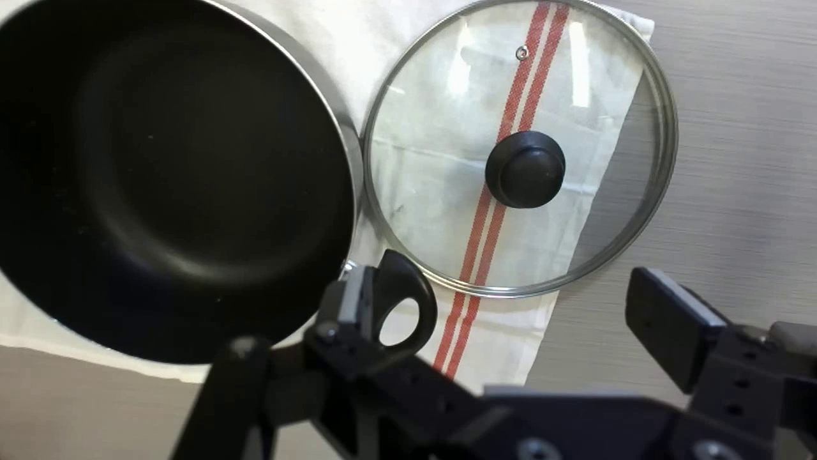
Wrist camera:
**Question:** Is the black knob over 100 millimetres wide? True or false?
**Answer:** false

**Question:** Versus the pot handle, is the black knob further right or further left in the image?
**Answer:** right

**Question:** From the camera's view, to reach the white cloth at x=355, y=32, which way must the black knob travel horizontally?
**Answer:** left

